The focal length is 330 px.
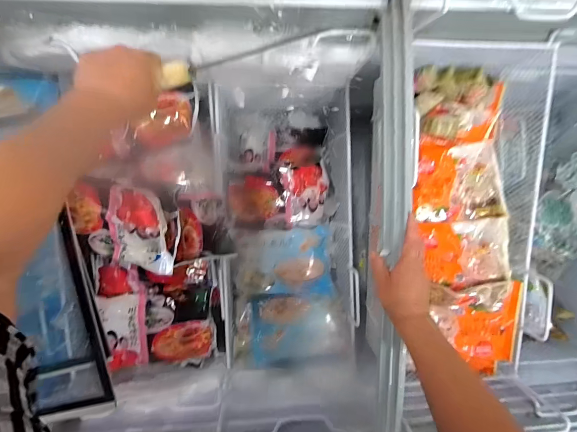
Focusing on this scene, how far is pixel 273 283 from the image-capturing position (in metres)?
0.682

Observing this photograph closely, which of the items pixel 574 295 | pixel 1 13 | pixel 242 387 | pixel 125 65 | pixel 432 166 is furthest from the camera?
pixel 574 295

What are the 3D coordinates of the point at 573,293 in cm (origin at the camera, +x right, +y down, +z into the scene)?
(63.6, 17.2, 73.4)

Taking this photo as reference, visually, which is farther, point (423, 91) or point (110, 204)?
point (423, 91)

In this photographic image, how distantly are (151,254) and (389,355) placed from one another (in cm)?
42.0

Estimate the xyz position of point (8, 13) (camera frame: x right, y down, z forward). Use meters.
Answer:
(-0.362, -0.263, 0.423)

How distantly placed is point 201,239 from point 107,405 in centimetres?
28.7

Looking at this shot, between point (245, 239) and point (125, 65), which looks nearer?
point (125, 65)

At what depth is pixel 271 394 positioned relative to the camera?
0.666 meters

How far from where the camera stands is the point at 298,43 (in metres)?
0.493

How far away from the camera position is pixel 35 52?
469 millimetres

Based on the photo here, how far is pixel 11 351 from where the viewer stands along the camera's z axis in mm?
204

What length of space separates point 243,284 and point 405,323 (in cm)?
36.7

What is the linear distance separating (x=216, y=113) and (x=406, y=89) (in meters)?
0.363

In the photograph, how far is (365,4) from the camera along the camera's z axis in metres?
0.455

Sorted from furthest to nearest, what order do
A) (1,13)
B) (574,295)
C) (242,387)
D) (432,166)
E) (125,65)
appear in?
(574,295) → (242,387) → (432,166) → (1,13) → (125,65)

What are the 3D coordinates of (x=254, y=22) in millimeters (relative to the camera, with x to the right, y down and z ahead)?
(-49, -281, 475)

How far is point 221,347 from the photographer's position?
26.71 inches

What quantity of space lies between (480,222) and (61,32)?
2.417 feet

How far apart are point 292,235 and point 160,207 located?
0.891 feet

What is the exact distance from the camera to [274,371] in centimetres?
67.6

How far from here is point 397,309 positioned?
444 millimetres

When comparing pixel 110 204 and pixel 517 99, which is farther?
pixel 517 99
